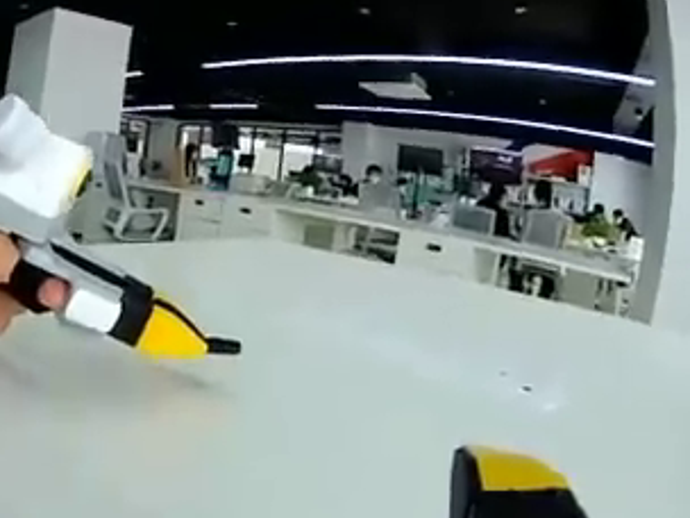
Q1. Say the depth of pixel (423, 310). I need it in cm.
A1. 66

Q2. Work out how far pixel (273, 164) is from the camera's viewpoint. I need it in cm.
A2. 510

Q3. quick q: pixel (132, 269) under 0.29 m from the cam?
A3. No.

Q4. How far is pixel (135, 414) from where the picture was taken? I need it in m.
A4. 0.25

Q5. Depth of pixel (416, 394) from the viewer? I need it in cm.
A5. 37

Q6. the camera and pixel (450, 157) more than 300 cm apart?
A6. Yes.

